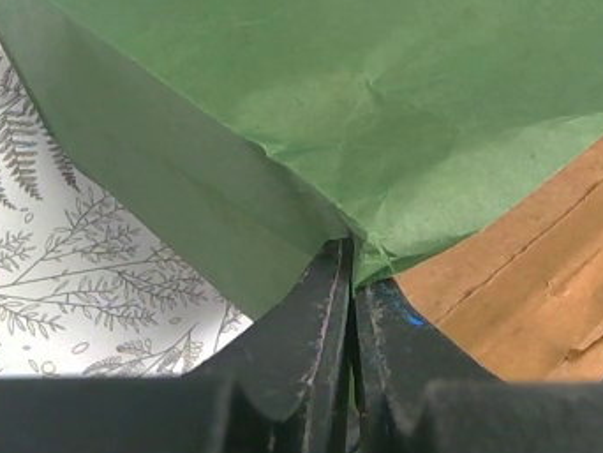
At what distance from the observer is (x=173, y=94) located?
0.541 ft

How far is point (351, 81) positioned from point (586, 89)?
5.2 cm

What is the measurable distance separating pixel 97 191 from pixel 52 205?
0.02 m

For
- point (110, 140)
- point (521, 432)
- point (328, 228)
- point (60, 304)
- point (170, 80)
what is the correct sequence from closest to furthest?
point (521, 432), point (328, 228), point (170, 80), point (110, 140), point (60, 304)

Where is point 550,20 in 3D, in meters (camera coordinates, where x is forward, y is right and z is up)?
(0.163, 0.061, 0.051)

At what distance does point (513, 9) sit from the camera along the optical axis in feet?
0.55

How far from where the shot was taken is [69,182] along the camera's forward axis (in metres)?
0.36

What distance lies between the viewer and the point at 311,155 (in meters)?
0.14

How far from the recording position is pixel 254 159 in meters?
0.15

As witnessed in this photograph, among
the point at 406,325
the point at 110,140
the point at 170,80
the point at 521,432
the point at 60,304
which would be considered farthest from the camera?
the point at 60,304

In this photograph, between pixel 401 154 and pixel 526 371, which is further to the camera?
pixel 526 371

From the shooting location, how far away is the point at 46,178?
35.2 centimetres

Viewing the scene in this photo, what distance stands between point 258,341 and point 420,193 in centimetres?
5.0

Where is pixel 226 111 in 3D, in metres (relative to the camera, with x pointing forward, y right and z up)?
(0.154, -0.016, 0.026)

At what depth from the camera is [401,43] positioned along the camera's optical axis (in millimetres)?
164

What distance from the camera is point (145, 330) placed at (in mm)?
365

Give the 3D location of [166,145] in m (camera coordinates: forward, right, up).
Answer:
(0.188, -0.036, 0.022)

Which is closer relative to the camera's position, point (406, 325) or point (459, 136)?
point (406, 325)

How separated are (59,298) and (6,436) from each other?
335 mm

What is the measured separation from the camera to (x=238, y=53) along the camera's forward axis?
0.17m

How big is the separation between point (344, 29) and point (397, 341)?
10.4cm

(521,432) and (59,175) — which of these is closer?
(521,432)
